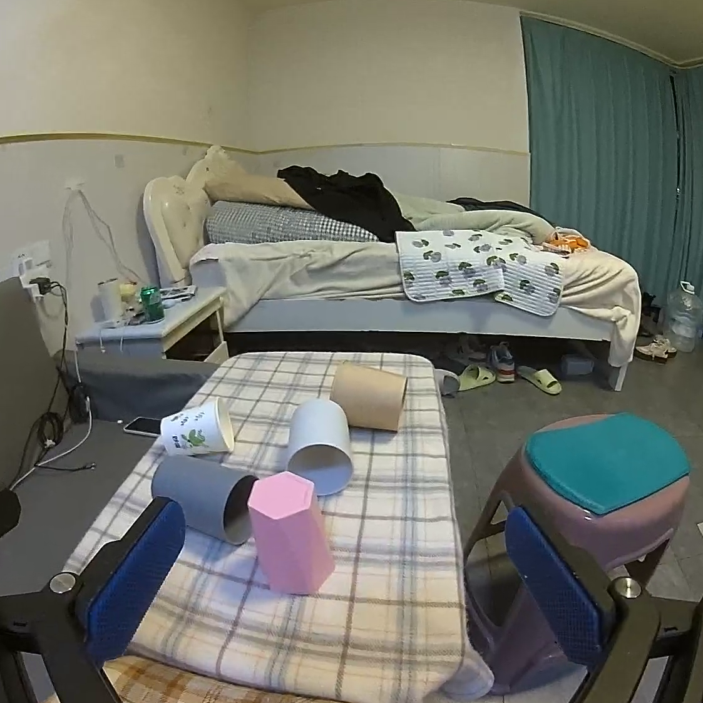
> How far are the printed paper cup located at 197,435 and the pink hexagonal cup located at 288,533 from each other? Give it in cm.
22.7 centimeters
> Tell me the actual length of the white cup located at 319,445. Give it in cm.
11.1 centimeters
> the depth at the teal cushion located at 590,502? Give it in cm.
41.3 centimeters
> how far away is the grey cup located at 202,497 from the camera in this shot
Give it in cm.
32.4 centimeters
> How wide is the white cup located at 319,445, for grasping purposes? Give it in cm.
6.4 centimeters
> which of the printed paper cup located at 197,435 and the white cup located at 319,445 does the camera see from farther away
The printed paper cup
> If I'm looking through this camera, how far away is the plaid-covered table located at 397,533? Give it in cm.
35.5 centimeters
